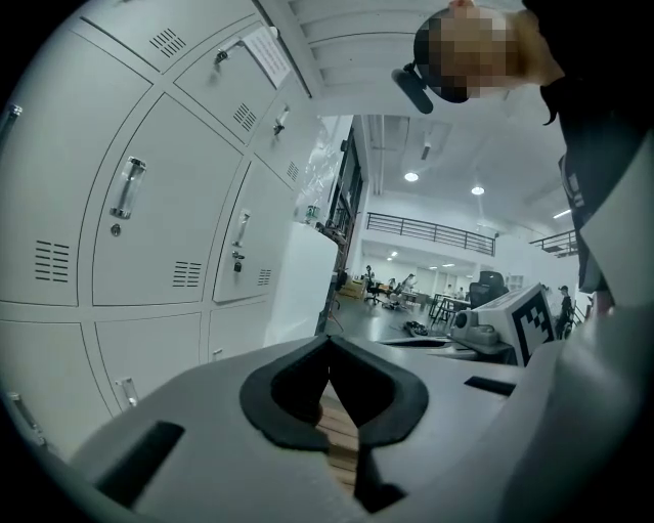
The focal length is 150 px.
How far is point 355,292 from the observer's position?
173.47 inches

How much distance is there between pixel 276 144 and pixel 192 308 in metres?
0.574

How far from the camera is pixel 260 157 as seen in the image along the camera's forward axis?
1.339ft

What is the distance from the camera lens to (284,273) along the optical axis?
65.5cm

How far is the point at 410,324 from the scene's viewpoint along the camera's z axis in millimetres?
2426

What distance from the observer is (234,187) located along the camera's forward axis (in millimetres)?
361

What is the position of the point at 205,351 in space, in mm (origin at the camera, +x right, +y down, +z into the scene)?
(-360, 267, 347)

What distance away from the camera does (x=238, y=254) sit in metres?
0.425

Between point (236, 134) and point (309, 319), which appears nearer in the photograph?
point (236, 134)

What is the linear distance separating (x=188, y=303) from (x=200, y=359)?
189 mm

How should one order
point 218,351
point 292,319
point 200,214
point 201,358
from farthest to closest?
point 292,319 → point 218,351 → point 201,358 → point 200,214

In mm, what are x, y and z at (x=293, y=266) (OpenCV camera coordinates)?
(-145, 22, 653)

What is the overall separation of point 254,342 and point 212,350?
207mm

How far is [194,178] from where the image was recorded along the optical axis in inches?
10.01

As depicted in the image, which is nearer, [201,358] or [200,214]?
[200,214]

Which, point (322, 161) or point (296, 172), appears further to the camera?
point (322, 161)

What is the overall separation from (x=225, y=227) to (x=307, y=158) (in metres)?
0.525

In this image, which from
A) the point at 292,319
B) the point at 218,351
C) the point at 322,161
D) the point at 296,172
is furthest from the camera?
the point at 322,161

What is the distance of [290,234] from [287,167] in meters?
0.282

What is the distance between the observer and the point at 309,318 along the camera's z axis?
911 millimetres

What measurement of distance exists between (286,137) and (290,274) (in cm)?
55.3

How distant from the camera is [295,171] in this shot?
0.595m

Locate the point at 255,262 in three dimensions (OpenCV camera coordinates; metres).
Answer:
(-0.247, 0.004, 0.503)
